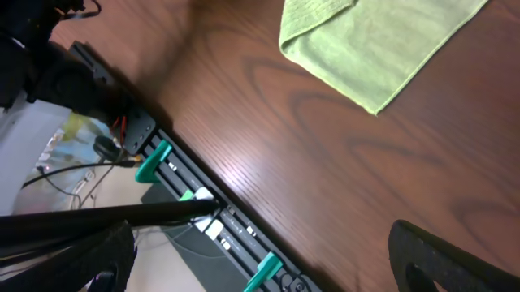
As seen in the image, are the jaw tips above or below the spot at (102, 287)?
The jaw tips appear above the spot at (102, 287) in the image.
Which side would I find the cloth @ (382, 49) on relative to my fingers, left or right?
Right, I think.
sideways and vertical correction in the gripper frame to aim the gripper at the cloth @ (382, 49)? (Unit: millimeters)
Move 162 mm to the right and 43 mm up.
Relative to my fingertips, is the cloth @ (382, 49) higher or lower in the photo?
The cloth @ (382, 49) is higher in the photo.
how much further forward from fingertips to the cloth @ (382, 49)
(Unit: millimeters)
About 296 mm.
